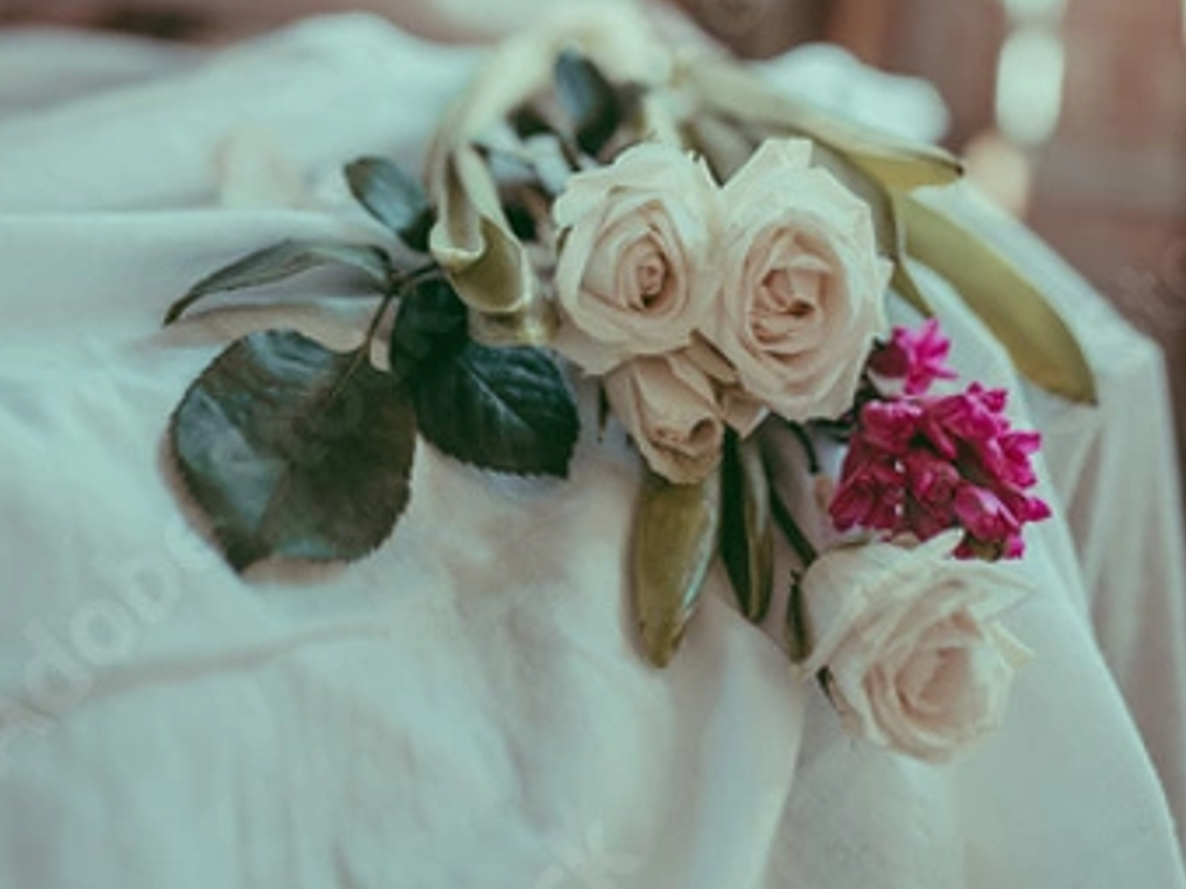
**Question:** Measure the white rose at (x=799, y=281) for me, longest side. Use centimeters. Just the number.
**Answer:** 6.6

**Question:** Tell me if the green leaf at (x=295, y=449) would slide into a 10 cm opening without touching the sides. Answer yes or no.
**Answer:** yes

**Question:** What's the actual width across the white rose at (x=799, y=281), in centimeters? Just the number.
**Answer:** 4.2

